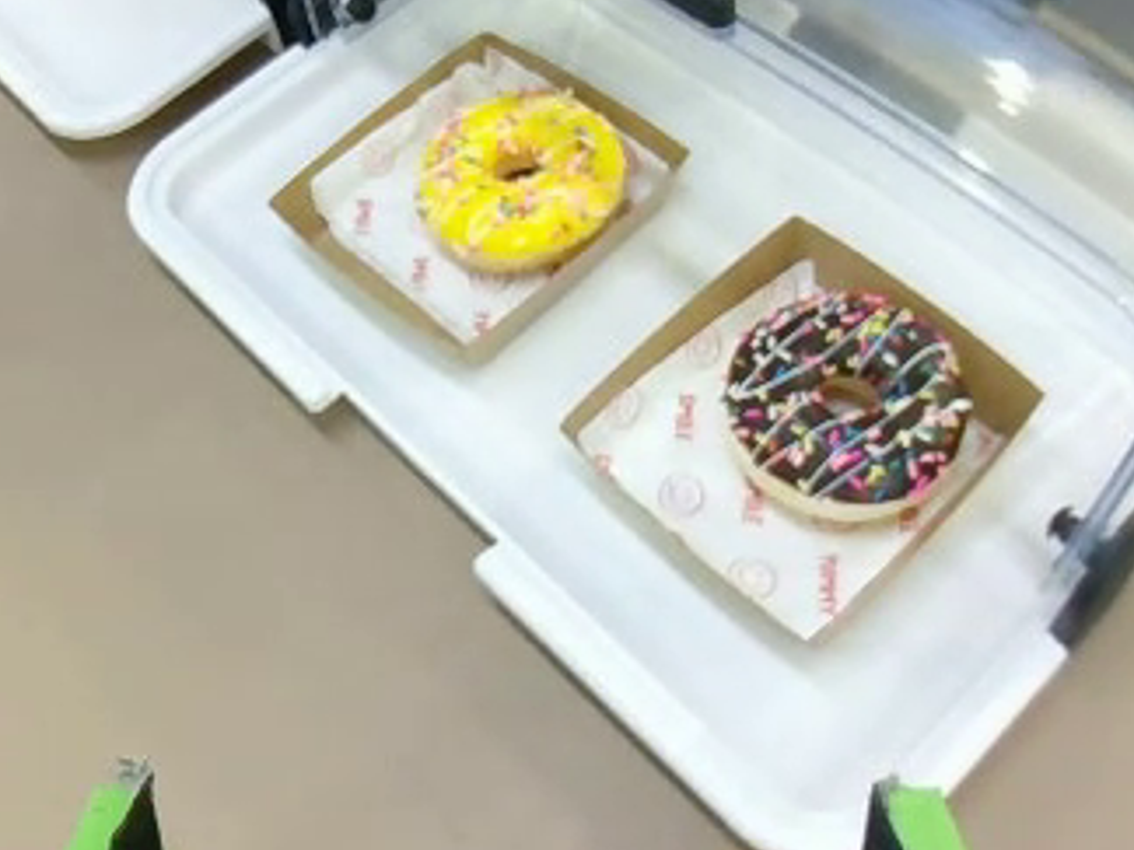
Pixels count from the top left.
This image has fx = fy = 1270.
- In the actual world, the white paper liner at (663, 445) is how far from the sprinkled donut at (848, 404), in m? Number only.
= 0.078
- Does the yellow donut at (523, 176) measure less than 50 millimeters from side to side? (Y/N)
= N
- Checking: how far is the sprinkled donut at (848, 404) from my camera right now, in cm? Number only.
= 45.6
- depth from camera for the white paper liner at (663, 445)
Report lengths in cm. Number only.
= 49.8
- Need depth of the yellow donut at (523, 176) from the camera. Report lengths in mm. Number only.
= 552
